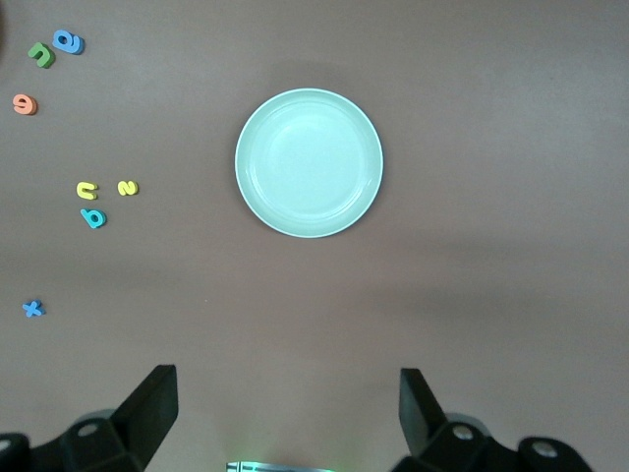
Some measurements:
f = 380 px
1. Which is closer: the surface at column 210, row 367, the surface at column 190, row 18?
the surface at column 190, row 18
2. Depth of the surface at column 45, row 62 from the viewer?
49.8 centimetres
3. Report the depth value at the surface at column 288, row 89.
51.3 centimetres
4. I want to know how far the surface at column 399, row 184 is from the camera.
54.2 centimetres
